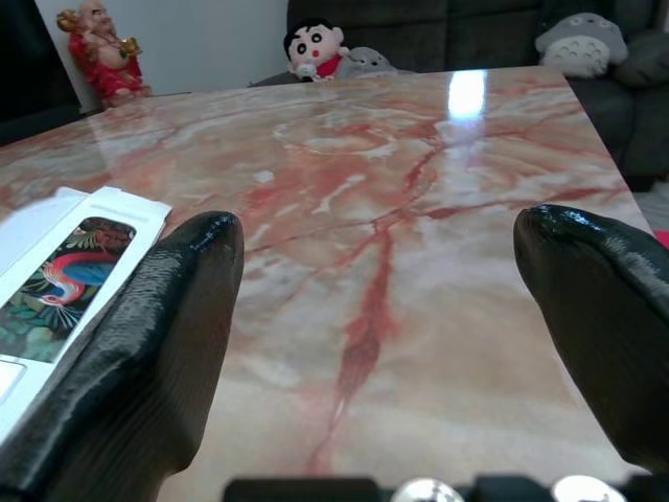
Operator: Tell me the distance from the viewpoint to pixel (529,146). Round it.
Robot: 15 inches
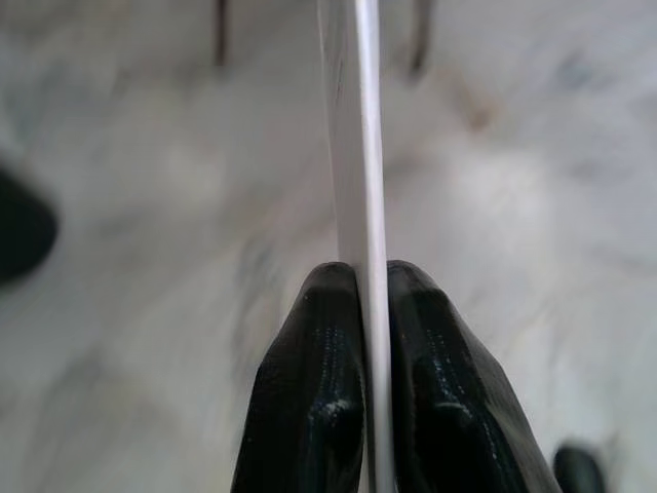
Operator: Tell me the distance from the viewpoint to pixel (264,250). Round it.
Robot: 31 inches
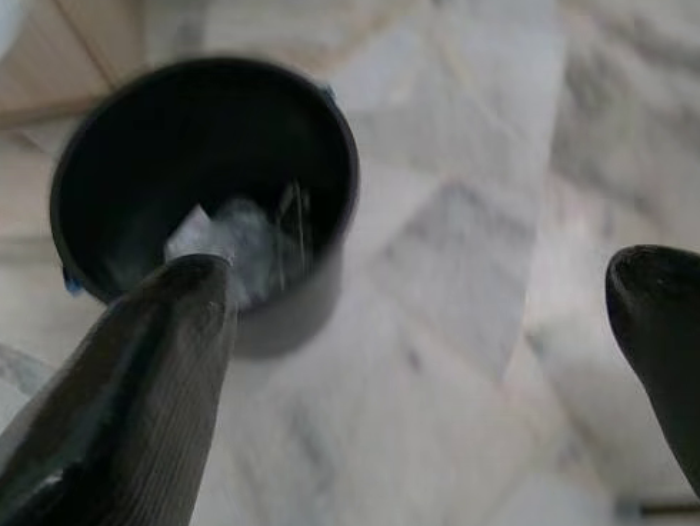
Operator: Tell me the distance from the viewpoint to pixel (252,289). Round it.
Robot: 31 inches
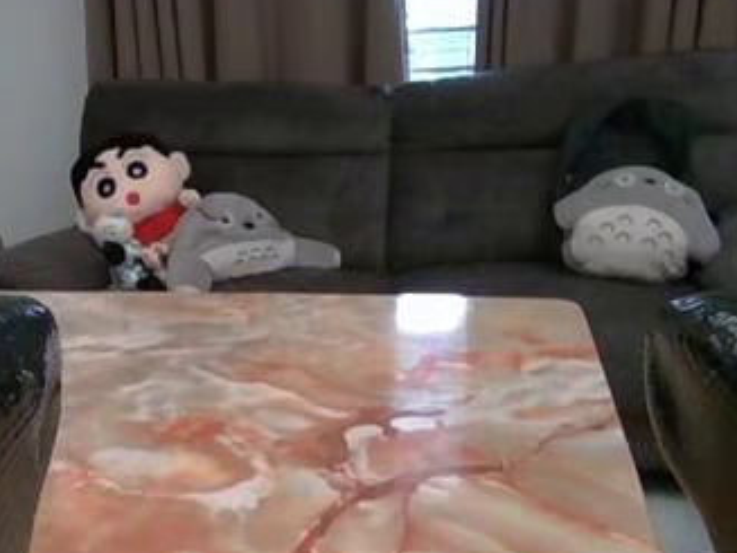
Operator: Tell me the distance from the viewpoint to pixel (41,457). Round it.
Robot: 3 inches
